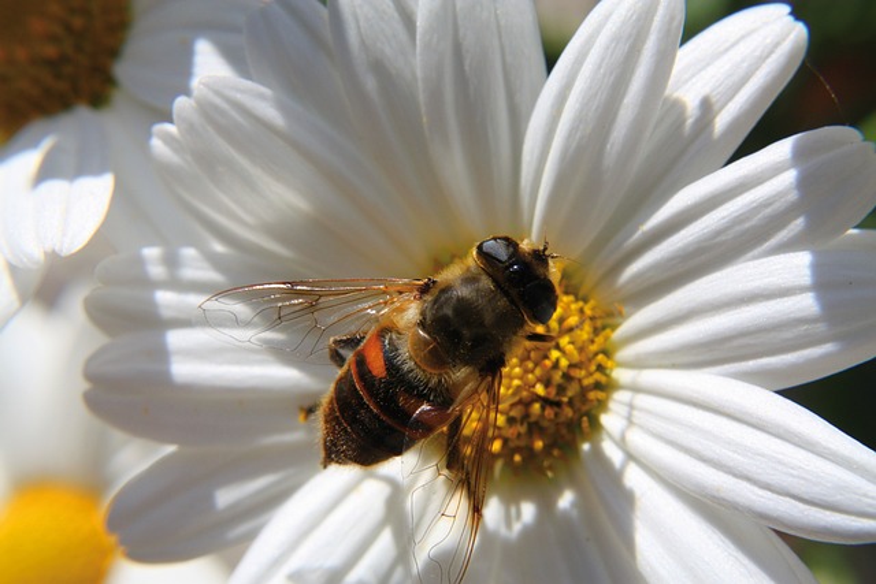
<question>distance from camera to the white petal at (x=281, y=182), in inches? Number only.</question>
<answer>3.0</answer>
